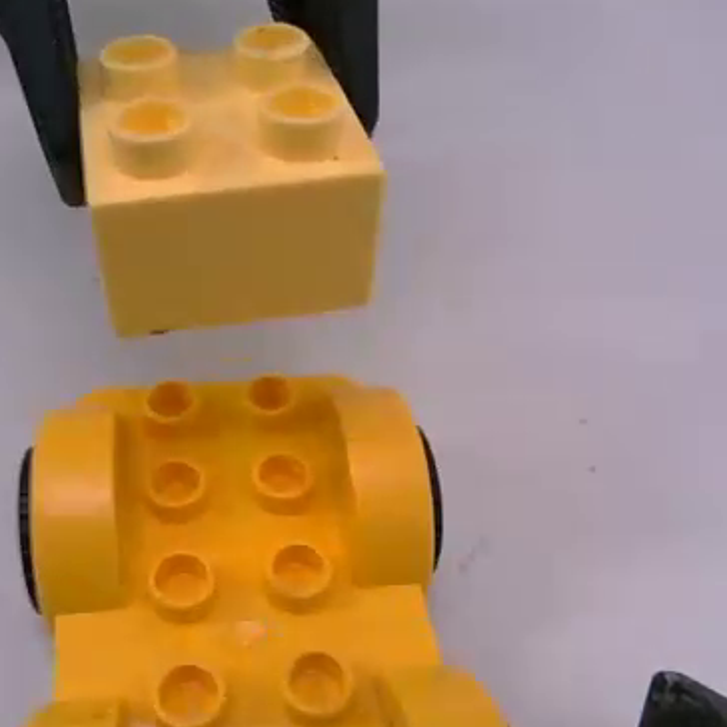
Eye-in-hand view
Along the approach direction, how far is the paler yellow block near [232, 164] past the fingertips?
2 cm
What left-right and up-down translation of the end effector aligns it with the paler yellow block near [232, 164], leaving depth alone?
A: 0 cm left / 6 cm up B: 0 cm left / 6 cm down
A
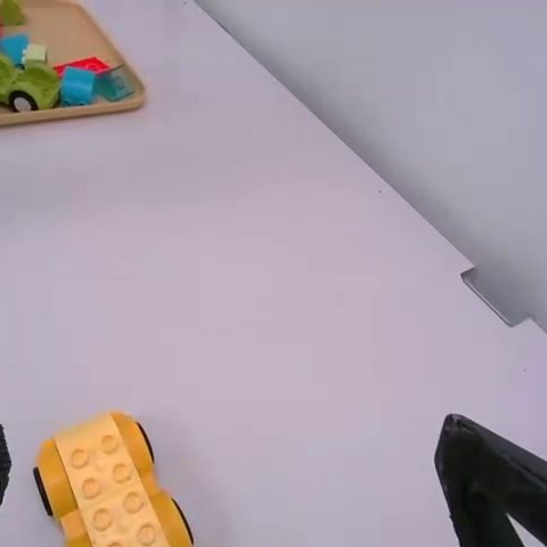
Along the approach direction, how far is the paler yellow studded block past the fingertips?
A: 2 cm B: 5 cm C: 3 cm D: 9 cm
D
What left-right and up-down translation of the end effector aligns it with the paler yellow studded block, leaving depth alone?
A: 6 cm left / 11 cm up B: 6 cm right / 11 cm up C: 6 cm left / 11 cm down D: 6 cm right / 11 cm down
C
